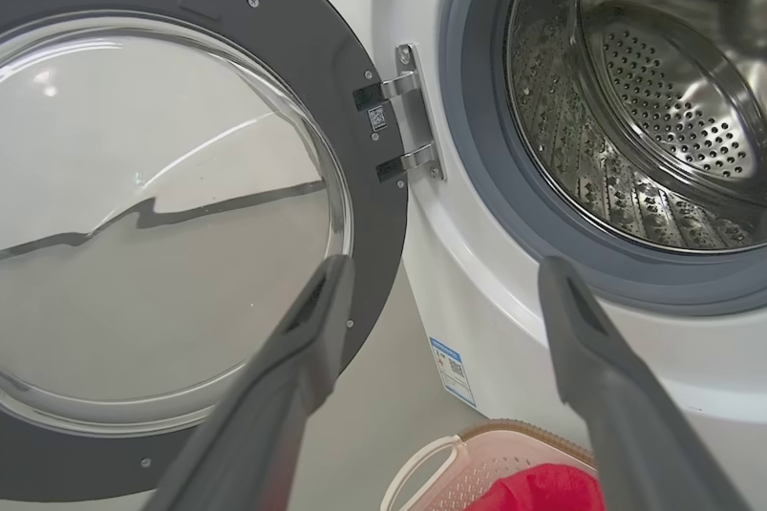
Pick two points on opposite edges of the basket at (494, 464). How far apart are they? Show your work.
Real size ≈ 17.6 cm
Edge pixels: (379, 508), (563, 439)
Apparent size = √((563 - 379)² + (508 - 439)²) = 197 px
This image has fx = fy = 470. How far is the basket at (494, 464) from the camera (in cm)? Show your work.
Distance = focal length × real size / apparent size = 470 × 17.6 / 197 = 42.0 cm
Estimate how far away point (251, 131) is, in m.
0.370
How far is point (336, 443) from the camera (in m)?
0.648
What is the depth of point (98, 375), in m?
0.354
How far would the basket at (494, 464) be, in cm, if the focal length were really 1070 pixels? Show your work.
Distance = focal length × real size / apparent size = 1070 × 17.6 / 197 = 95.6 cm
